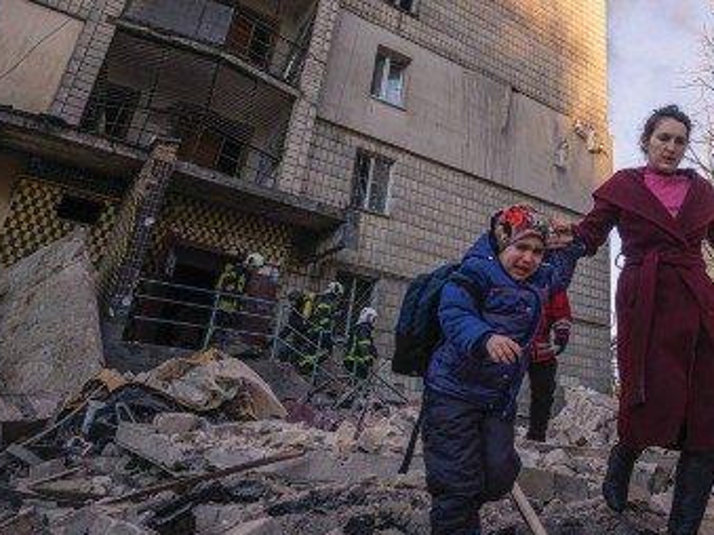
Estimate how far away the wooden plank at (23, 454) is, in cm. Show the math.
Edge pixels: (8, 445), (39, 463)
Real span ~ 27.9 cm
Span in pixels = sqrt((39 - 8)**2 + (463 - 445)**2) = 36 px
Focal length ~ 580 px
Depth = focal length * real span / span in pixels = 580 * 27.9 / 36 = 449.5 cm
